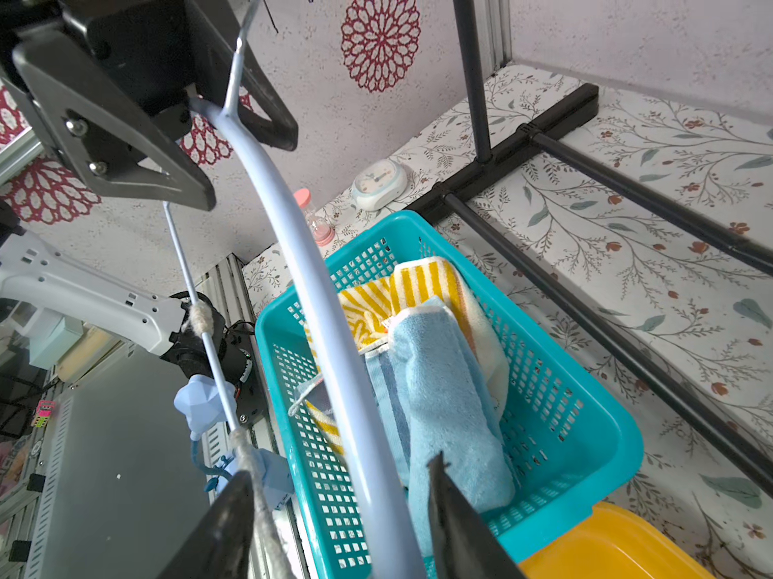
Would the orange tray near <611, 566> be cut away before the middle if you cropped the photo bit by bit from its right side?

yes

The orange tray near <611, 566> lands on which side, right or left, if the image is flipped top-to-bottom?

right

